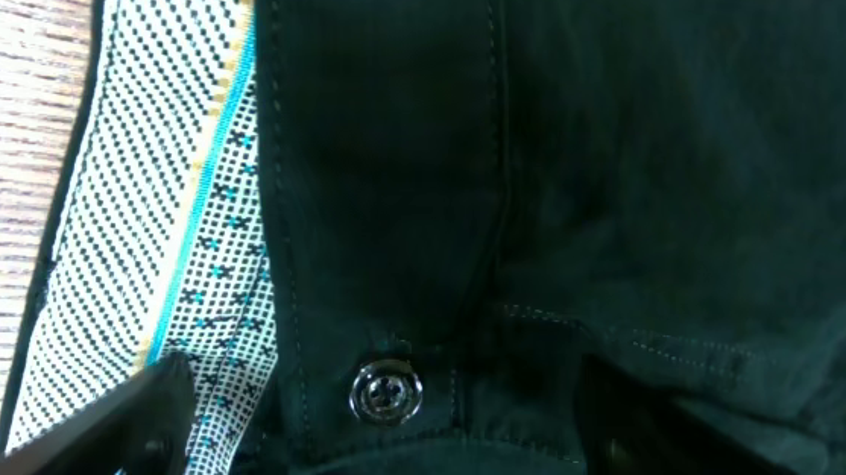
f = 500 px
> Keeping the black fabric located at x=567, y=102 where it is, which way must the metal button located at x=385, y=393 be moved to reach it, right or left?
right
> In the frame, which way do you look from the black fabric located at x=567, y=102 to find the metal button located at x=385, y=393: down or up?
down
